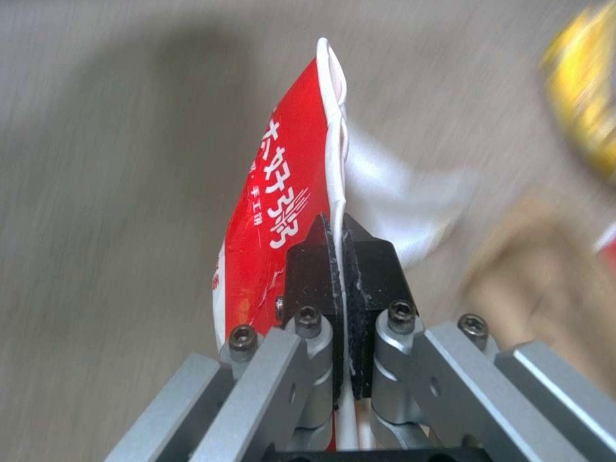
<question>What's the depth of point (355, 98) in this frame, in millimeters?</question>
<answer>401 mm.</answer>
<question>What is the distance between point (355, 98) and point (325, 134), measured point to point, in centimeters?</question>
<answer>26.4 cm.</answer>
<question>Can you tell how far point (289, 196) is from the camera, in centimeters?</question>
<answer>16.9 cm.</answer>
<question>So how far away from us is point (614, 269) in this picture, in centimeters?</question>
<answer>26.3 cm.</answer>
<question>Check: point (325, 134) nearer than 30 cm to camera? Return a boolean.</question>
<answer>True</answer>
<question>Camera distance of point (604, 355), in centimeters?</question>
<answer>22.8 cm.</answer>
